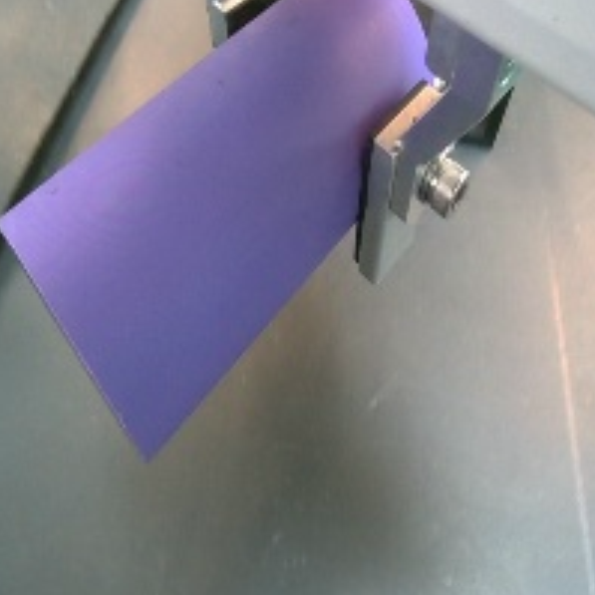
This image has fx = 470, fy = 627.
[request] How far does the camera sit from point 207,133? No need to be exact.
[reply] 12 cm
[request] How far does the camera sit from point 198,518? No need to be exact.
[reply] 16 cm
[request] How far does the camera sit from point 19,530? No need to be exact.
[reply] 16 cm
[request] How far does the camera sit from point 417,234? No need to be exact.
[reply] 22 cm
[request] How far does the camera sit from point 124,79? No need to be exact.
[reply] 26 cm
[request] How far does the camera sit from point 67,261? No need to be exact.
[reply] 10 cm
